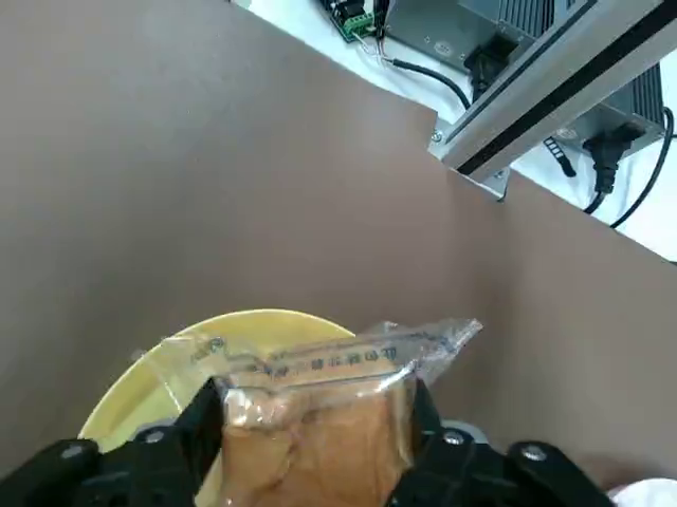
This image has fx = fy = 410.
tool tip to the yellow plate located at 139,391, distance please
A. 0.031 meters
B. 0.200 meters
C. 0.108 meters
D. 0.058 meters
C
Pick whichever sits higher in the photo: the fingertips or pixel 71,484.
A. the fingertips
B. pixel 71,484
A
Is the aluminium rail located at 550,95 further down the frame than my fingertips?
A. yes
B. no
B
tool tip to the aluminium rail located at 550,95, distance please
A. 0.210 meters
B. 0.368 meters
A
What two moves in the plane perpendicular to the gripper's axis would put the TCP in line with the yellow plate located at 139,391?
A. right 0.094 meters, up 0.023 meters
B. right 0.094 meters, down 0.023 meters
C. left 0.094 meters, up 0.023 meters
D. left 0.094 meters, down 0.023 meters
D
